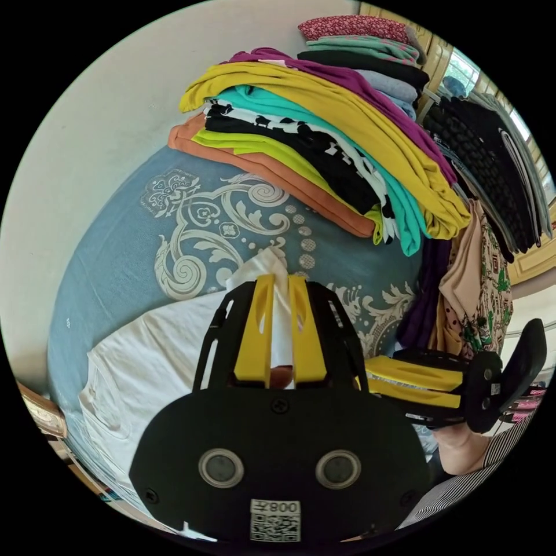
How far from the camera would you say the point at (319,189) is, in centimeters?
20.5
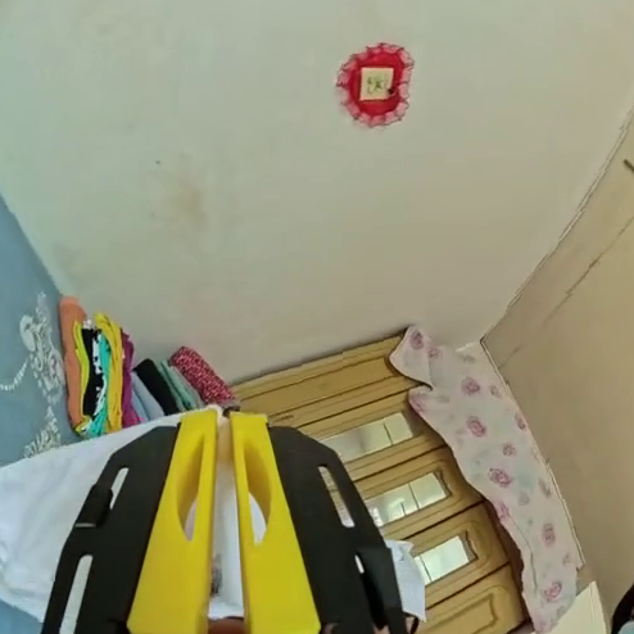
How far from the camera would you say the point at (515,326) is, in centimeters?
304.3
